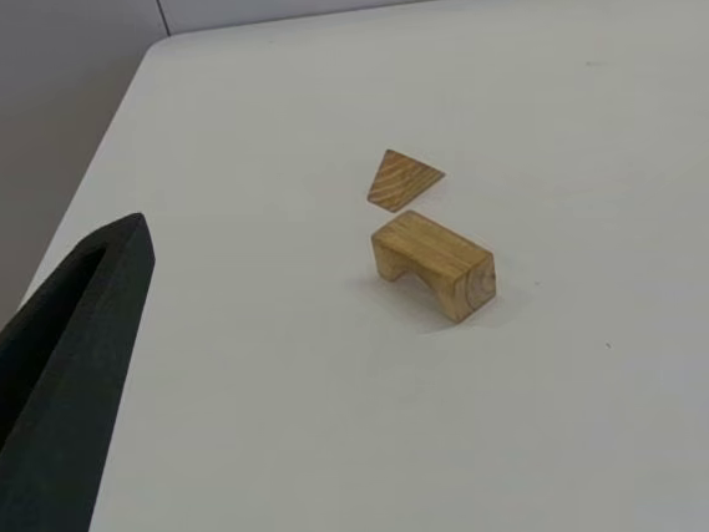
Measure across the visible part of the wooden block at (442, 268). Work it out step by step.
Physical size ≈ 6.8 cm
Opposite edges: (379, 229), (491, 298)
Size in the image = √((491 - 379)² + (298 - 229)²) = 132 px
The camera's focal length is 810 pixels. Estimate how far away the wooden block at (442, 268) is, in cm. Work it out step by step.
Depth = focal length × physical size / size in the image = 810 × 6.8 / 132 = 41.7 cm
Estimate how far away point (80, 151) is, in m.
0.80
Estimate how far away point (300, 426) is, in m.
0.37
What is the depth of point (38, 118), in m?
0.78
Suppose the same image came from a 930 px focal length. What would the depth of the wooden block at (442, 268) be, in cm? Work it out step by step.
Depth = focal length × physical size / size in the image = 930 × 6.8 / 132 = 47.9 cm
